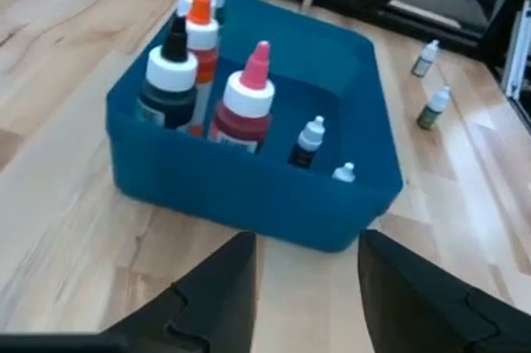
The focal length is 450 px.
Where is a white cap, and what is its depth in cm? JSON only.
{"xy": [247, 101], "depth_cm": 24.9}
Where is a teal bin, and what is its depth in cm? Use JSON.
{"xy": [232, 186], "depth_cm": 27.9}
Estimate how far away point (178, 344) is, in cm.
5.7
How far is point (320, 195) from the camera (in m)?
0.274
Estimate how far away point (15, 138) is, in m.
0.308
